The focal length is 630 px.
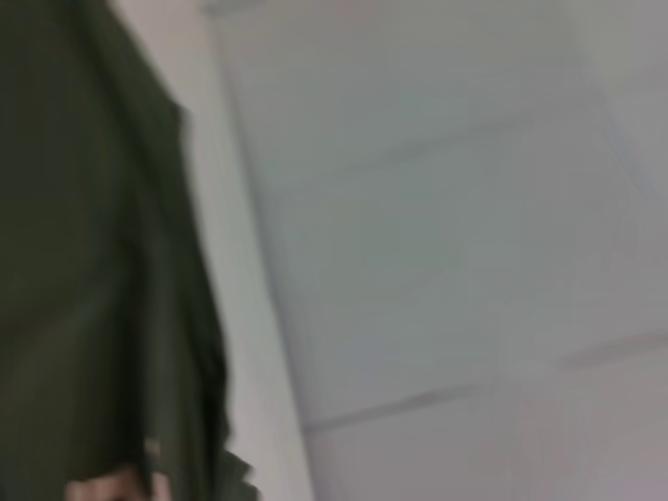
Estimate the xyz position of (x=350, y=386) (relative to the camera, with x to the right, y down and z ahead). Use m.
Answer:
(0.033, 0.186, 0.894)

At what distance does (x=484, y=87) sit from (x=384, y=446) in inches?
22.31

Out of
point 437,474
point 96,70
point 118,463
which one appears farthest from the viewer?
point 437,474

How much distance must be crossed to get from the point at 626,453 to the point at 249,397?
48.4cm

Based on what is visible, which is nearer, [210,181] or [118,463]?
[118,463]

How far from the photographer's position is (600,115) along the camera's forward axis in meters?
0.954

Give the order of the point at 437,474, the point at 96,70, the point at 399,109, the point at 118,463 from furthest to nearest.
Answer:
the point at 399,109
the point at 437,474
the point at 96,70
the point at 118,463

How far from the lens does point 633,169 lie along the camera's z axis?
92.0cm

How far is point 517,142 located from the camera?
964 mm

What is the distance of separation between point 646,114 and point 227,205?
62.7cm

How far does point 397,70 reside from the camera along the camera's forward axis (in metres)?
1.040

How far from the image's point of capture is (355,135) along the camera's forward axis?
3.341 feet

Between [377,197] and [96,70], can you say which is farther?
[377,197]

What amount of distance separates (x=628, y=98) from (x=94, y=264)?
85.4cm

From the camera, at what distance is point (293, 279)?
0.959 m

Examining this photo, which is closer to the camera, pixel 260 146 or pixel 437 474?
pixel 437 474

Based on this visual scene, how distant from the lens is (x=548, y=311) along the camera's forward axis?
878 mm

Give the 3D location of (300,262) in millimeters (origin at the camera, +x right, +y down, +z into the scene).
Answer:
(-41, 12, 966)

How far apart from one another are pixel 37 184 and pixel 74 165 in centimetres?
5.6

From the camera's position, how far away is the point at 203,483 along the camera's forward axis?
0.440m

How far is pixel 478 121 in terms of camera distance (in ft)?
3.238

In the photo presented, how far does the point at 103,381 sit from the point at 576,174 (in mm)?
779

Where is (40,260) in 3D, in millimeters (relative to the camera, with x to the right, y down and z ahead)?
(-147, 3, 328)
